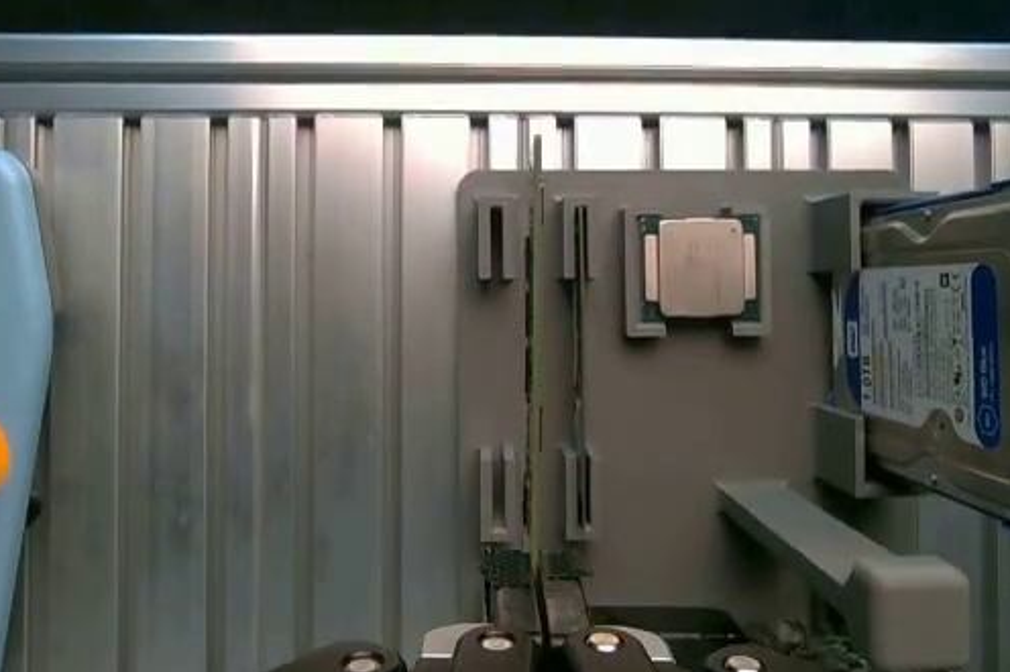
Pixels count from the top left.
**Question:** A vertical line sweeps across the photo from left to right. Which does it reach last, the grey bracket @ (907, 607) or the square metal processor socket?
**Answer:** the grey bracket

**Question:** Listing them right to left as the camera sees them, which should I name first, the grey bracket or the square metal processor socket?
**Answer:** the grey bracket

